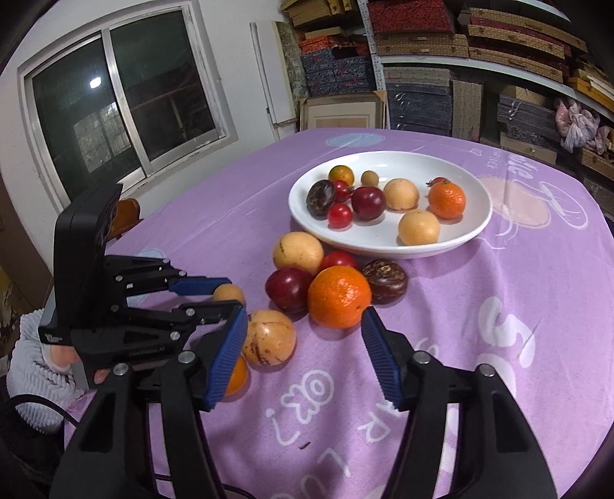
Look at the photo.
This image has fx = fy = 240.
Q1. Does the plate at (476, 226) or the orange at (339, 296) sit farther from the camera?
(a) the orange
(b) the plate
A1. (b)

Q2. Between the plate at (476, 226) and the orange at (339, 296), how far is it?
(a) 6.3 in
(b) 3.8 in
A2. (a)

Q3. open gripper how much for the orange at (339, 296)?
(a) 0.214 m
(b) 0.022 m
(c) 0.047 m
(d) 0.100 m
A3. (c)

